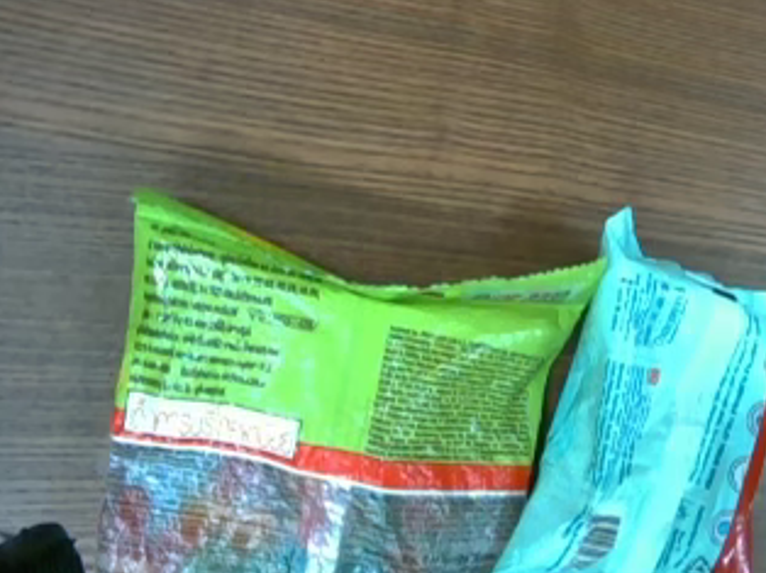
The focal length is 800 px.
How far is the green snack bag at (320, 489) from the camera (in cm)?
23.7
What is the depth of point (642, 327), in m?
0.248
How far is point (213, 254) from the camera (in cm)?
22.1
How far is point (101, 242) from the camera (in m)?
0.238
